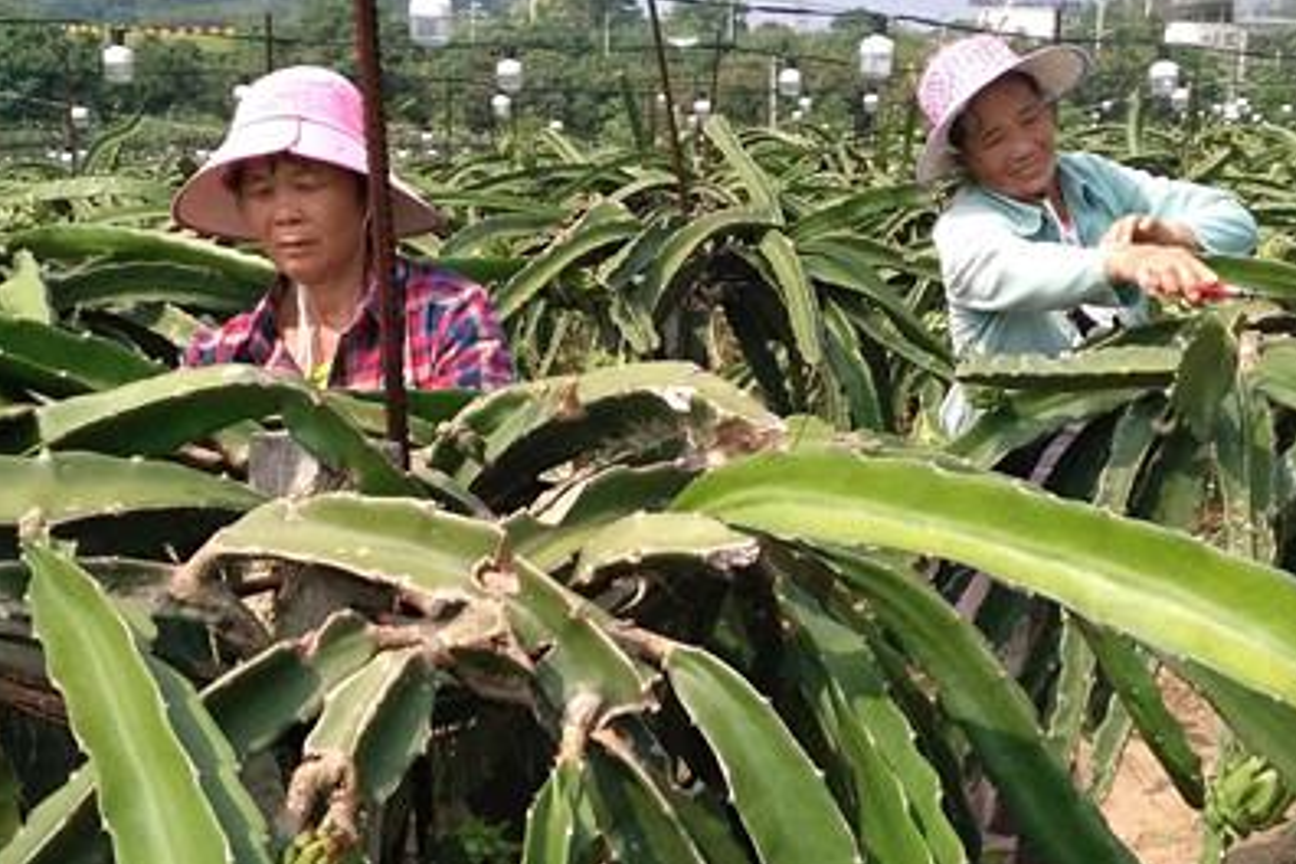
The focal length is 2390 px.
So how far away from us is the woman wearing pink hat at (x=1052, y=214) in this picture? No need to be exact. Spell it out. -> Four hundred nine centimetres
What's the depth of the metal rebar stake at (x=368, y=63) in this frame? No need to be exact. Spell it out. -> Two hundred twenty-nine centimetres
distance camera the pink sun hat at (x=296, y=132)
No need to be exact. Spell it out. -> Three hundred thirty-two centimetres
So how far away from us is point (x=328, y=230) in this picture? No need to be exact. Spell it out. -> Three hundred forty-one centimetres
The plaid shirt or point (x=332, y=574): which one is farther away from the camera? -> The plaid shirt
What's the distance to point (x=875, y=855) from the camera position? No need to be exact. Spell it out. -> One hundred ninety-six centimetres
